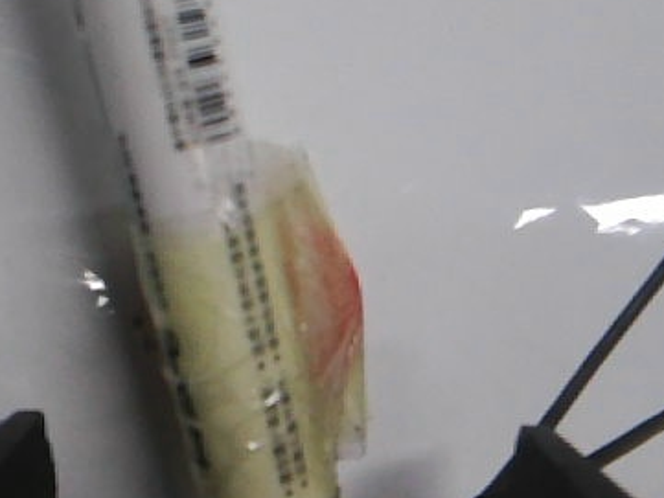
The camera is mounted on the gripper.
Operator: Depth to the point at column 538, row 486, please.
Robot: Roughly 10.6 centimetres.
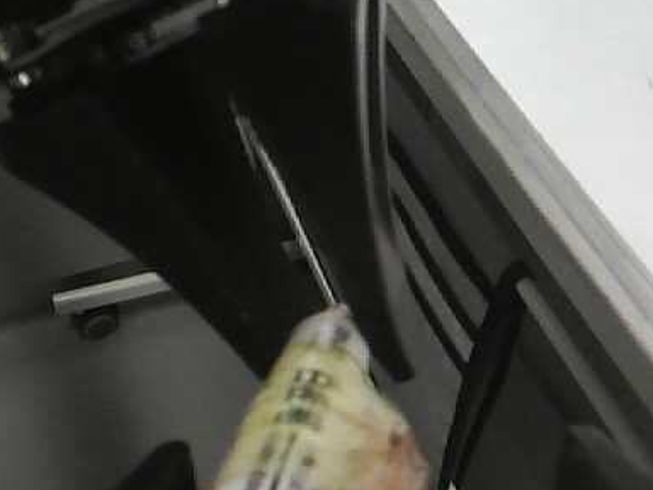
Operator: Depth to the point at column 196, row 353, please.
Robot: Roughly 129.8 centimetres.
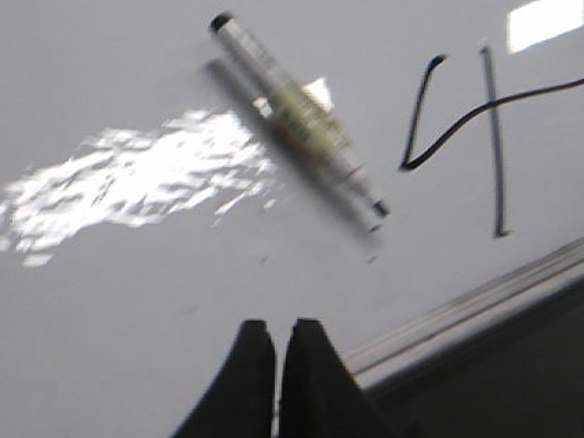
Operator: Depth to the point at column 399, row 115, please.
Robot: Roughly 36.0 centimetres.
